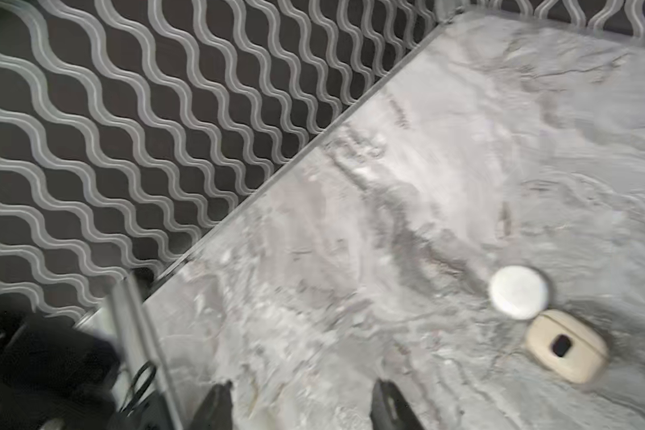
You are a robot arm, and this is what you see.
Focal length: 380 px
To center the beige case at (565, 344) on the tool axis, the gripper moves 22.5 cm right and 16.7 cm down.
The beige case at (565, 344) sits 31.9 cm from the camera.
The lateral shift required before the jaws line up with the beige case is 22.5 cm right.
